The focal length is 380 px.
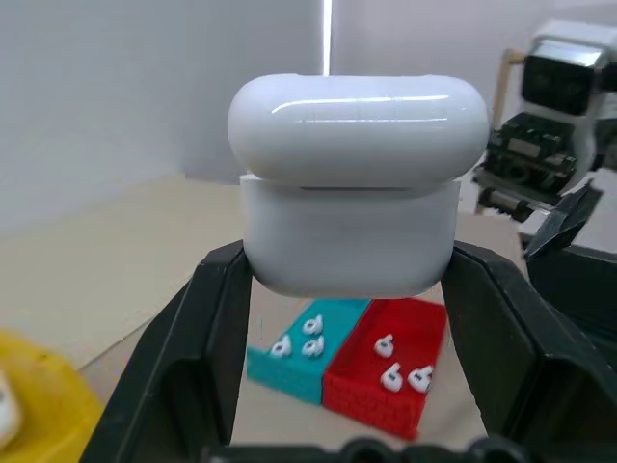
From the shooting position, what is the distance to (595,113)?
221 millimetres

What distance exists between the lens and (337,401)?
278 mm

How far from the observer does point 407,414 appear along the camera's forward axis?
255 millimetres

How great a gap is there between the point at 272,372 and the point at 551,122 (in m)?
0.263

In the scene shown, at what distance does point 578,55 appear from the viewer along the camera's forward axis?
0.659 ft

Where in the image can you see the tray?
(371, 385)

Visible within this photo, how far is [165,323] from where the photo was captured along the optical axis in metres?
0.065

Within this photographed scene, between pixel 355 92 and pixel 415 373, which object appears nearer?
pixel 355 92

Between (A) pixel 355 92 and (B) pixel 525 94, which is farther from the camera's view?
(B) pixel 525 94

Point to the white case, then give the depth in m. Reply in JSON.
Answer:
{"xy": [351, 193], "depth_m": 0.081}

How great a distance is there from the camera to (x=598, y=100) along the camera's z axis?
21.5cm

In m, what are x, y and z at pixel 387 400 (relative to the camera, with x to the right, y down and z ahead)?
(0.053, 0.116, 0.259)

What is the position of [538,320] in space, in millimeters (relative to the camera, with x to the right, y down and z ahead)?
(38, 15, 63)

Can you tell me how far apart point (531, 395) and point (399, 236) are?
0.039 m

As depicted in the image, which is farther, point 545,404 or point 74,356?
point 74,356

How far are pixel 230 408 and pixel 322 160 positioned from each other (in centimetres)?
5.0

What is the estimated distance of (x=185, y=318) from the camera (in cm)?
6.5

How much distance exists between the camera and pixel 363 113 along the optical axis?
70 mm

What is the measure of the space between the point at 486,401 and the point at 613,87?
222mm
